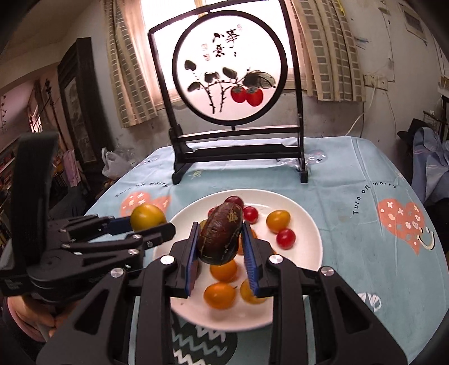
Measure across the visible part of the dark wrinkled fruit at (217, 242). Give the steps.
Actual size: about 4.3 cm
Endpoints: (214, 265), (224, 202)
Size in the image = sqrt((224 - 214)^2 + (265 - 202)^2) = 64 px
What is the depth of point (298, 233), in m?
0.250
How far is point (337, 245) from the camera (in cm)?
21.2
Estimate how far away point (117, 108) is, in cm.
97.7
